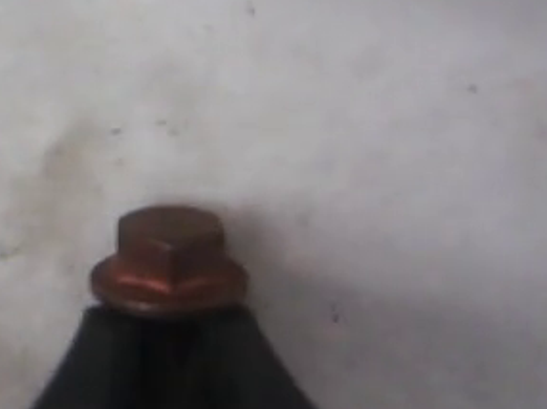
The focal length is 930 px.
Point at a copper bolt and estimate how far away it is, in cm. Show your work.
Position in the image: (167, 258)
Edges: (104, 260), (236, 260)
Span in the image = 236 - 104 = 132 px
Physical span ≈ 1.6 cm
Depth = focal length * physical span / span in the image = 930 * 1.6 / 132 = 11.3 cm
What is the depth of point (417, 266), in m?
0.126
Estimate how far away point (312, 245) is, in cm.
12.7
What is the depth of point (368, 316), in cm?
12.7
